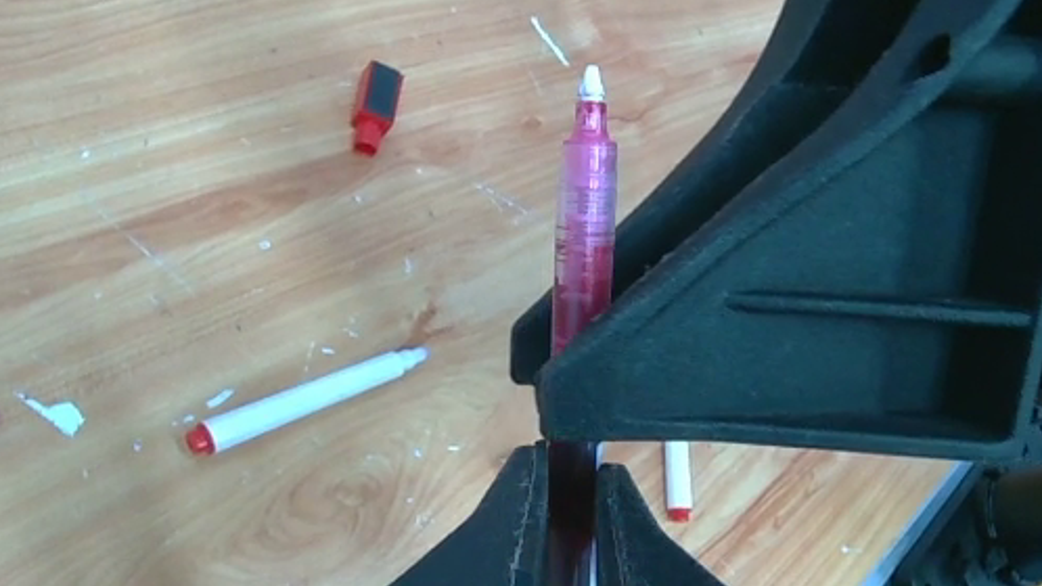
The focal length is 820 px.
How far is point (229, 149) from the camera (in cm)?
26.9
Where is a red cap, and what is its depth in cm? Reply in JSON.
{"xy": [199, 442], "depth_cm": 23.3}
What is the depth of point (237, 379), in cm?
25.2
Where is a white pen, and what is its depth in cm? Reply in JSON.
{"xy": [260, 417], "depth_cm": 24.5}
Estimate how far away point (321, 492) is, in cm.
25.7
